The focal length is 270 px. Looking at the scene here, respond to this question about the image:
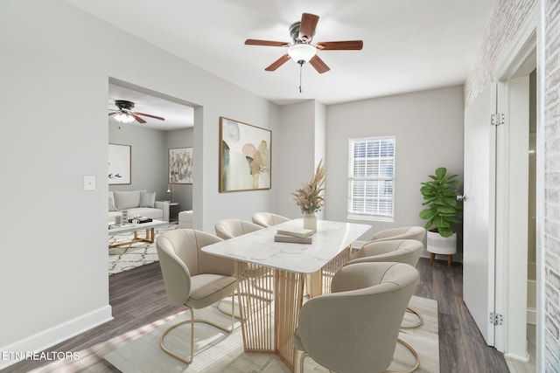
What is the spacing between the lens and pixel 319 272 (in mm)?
2475

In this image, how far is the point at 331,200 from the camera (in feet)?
16.8

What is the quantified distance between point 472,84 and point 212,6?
2968mm

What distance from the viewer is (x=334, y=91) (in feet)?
13.9

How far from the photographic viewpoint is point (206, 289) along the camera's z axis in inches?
74.4

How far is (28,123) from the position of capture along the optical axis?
1914mm

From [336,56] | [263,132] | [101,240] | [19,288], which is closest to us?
[19,288]

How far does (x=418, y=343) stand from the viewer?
6.74ft

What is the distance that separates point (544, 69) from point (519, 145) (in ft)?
2.98

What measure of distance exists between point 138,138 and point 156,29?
218 inches

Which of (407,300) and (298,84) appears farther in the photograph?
(298,84)

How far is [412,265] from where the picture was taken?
186 cm

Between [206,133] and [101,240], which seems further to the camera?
[206,133]

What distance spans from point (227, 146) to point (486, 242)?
304cm

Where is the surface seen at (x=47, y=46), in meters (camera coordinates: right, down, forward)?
(-1.73, -1.04, 2.01)

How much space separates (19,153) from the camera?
188 centimetres

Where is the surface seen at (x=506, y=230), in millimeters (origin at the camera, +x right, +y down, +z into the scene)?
(1605, 310, 1911)

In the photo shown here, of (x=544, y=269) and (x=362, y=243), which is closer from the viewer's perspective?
(x=544, y=269)

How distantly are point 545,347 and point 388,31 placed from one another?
8.42 feet

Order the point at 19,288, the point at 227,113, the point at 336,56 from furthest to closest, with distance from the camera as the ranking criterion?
the point at 227,113
the point at 336,56
the point at 19,288

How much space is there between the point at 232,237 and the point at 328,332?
1.35 meters

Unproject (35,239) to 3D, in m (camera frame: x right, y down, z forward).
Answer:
(-1.79, 0.39, 1.97)

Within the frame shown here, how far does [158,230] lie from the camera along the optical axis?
20.9 feet
